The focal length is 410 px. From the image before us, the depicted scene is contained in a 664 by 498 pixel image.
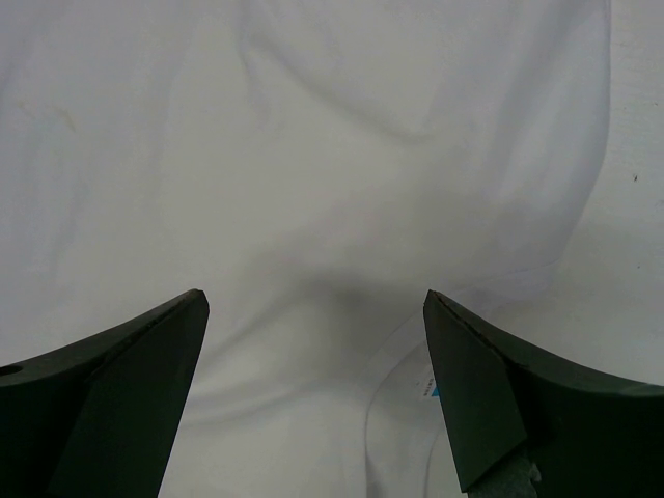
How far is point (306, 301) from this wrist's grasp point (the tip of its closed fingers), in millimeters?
107

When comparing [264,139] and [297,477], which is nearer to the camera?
[264,139]

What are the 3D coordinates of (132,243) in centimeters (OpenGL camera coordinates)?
(-13.9, 0.8, -28.2)

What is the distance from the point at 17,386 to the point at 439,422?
236 mm

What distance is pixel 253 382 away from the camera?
283mm

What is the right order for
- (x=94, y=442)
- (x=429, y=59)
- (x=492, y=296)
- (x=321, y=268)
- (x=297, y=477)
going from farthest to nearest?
(x=297, y=477)
(x=321, y=268)
(x=492, y=296)
(x=429, y=59)
(x=94, y=442)

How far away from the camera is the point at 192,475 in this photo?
1.058 ft

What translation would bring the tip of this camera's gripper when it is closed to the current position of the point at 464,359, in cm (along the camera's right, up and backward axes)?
(4.2, -1.1, 4.1)

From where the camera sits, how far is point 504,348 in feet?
0.303

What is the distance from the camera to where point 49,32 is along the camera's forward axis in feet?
0.836

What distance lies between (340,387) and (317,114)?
16.9 cm

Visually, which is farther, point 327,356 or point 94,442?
point 327,356

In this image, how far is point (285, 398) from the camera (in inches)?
10.95

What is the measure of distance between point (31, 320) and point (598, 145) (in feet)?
1.350

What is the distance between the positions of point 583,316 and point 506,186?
0.080 metres

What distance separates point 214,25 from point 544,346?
0.256 meters

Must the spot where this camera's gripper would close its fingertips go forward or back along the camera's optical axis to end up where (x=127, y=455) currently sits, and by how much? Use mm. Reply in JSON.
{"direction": "back", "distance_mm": 57}

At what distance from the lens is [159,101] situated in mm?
248

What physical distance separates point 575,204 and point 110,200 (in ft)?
0.934

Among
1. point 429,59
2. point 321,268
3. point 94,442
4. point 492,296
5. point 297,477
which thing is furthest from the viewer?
point 297,477

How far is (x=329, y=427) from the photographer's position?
274mm

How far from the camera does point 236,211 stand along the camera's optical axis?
253mm

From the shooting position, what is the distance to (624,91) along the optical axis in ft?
0.602

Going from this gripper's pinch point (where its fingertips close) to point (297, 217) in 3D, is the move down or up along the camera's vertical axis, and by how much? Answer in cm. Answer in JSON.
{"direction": "up", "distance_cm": 3.9}

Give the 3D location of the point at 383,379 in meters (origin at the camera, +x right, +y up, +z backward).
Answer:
(0.032, -0.077, -0.254)

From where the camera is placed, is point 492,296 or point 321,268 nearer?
point 492,296

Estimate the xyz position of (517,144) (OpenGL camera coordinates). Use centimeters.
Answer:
(9.2, 5.5, -20.1)
